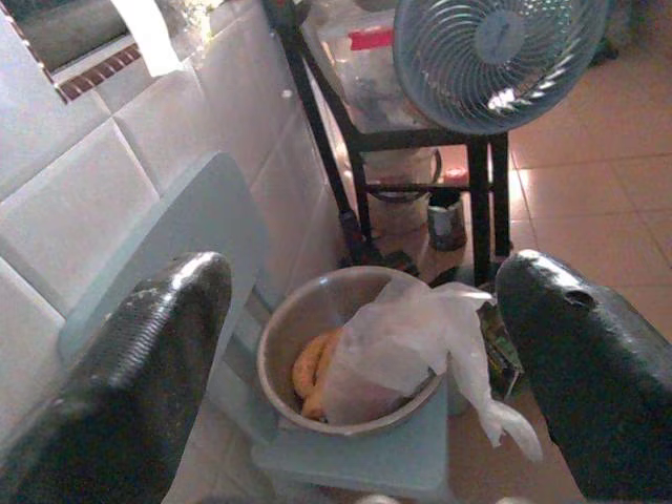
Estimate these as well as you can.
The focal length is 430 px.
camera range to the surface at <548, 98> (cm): 50.1
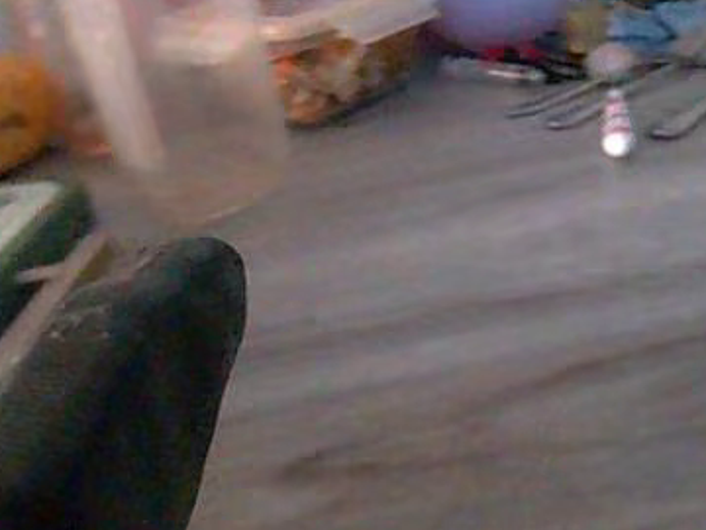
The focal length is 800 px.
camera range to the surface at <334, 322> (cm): 26.8
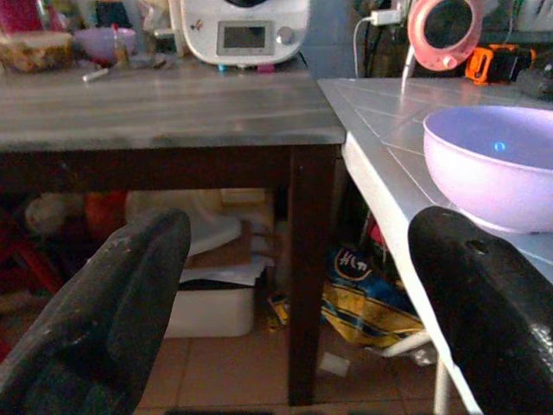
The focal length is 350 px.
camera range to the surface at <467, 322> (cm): 7.1
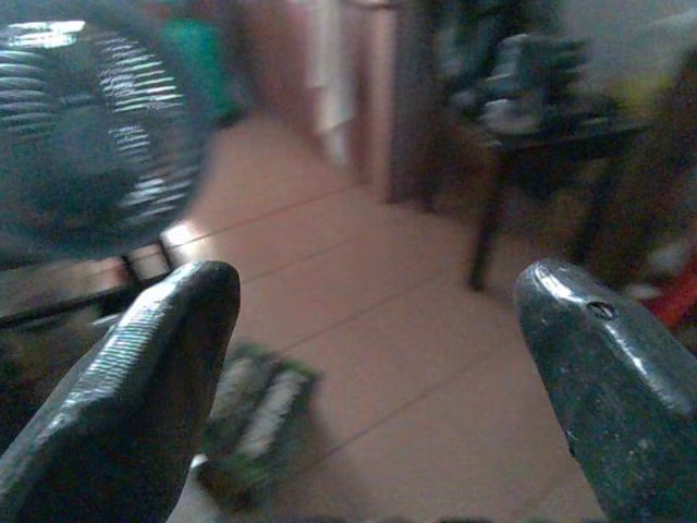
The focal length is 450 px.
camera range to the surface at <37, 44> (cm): 34.2
